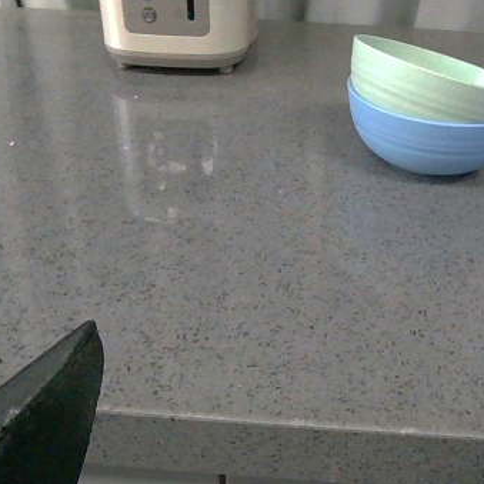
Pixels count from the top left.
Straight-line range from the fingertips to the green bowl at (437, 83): 0.302m.
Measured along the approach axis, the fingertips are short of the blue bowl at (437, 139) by 0.276m.
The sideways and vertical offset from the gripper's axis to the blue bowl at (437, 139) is 0.095m to the right and 0.070m down.
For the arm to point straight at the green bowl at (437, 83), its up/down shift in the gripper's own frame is 0.035m down.
